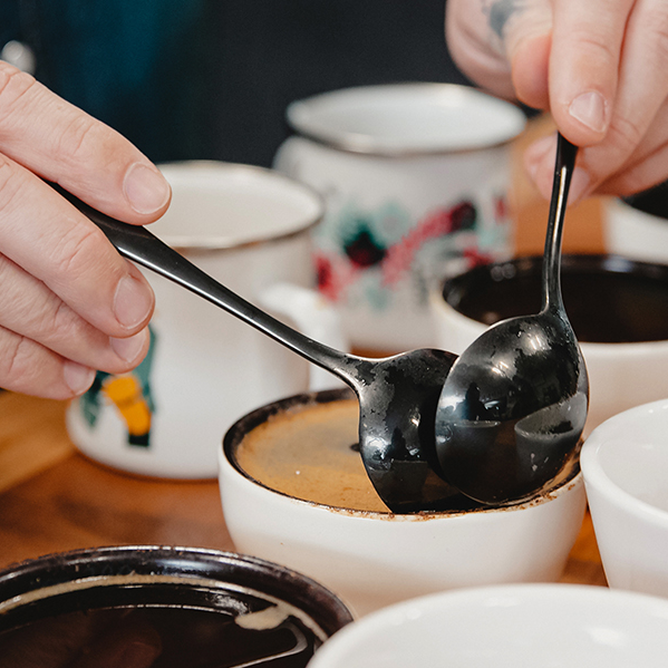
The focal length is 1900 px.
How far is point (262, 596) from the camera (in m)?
0.442
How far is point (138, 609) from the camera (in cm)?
44.4
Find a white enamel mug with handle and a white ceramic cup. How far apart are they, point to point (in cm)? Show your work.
White enamel mug with handle: at (209, 337), depth ≈ 57.4 cm
White ceramic cup: at (393, 536), depth ≈ 46.1 cm
Difference across the image ≈ 7.4 cm
Depth difference = 57.4 - 46.1 = 11.3 cm
Distance = sqrt(difference across the image^2 + depth difference^2) = sqrt(7.4^2 + 11.3^2) = 13.5 cm
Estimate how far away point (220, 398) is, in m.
0.580
